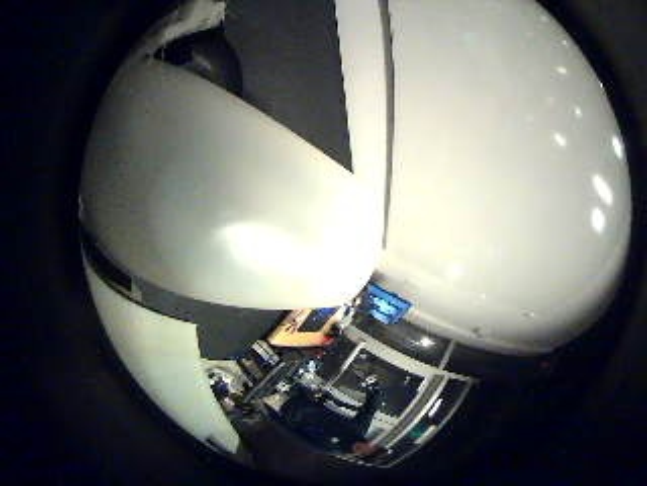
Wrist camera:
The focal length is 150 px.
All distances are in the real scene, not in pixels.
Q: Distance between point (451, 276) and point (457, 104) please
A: 26.7 inches
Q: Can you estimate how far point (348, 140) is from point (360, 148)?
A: 2.1 inches
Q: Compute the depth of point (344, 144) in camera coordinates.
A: 20.6 inches
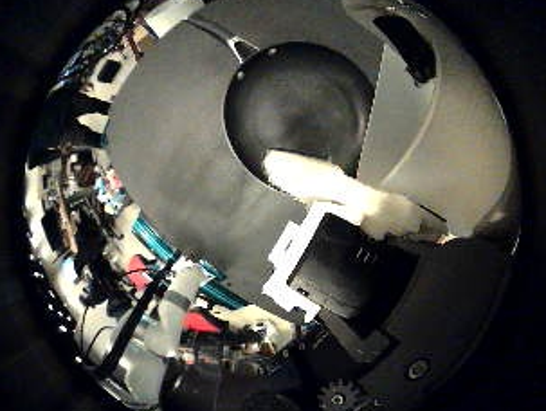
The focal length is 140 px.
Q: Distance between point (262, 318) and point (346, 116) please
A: 93.2 inches
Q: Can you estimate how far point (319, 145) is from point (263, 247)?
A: 9.9 inches
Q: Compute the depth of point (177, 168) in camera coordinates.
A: 10.5 inches
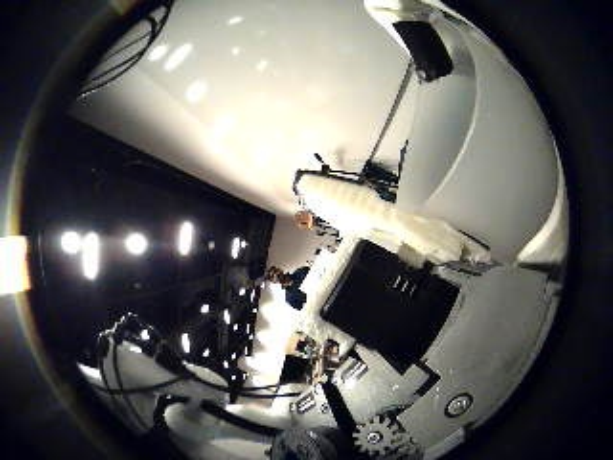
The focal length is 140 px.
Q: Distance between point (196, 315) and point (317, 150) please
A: 183.5 inches
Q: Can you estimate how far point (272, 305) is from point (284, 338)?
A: 62.7 inches
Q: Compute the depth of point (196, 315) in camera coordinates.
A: 118.2 inches
